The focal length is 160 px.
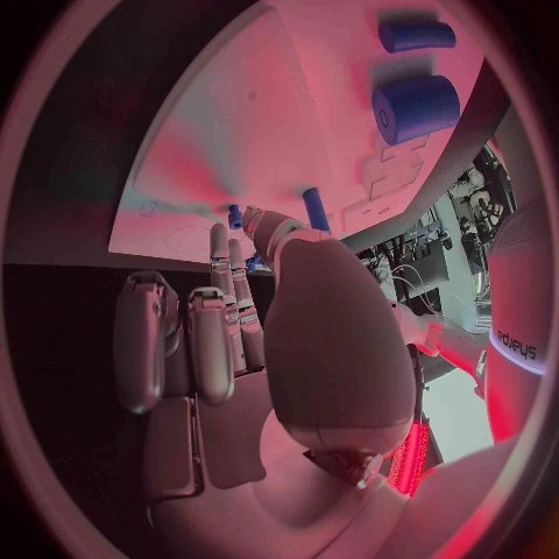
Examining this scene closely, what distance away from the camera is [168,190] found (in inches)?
3.92

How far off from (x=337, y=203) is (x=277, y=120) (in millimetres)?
142

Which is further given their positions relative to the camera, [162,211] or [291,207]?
[291,207]

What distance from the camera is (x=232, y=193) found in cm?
13.1

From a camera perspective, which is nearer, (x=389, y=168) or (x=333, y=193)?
(x=389, y=168)

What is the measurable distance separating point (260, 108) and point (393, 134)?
0.272 feet

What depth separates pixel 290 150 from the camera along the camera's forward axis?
105 millimetres

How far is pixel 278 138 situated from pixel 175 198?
0.09 metres

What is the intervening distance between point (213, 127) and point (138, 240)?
0.440ft

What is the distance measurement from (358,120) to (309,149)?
0.04 meters

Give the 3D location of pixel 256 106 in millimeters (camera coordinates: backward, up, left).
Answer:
(-69, 78, 10)

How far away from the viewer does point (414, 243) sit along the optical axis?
1117mm

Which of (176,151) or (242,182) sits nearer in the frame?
(176,151)

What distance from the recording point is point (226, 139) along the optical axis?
8.3 centimetres

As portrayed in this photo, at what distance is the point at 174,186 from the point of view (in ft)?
0.33

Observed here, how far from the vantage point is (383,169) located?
121 mm

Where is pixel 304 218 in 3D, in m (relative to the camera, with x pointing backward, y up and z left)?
(-0.211, 0.067, -0.041)

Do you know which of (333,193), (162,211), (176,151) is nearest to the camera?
(176,151)

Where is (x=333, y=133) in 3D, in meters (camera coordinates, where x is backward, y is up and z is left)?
(-0.095, 0.088, -0.044)

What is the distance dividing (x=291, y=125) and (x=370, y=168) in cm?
9.9

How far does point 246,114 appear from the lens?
0.236 feet

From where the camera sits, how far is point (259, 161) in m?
0.11

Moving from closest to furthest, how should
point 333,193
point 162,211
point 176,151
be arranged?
point 176,151 → point 162,211 → point 333,193
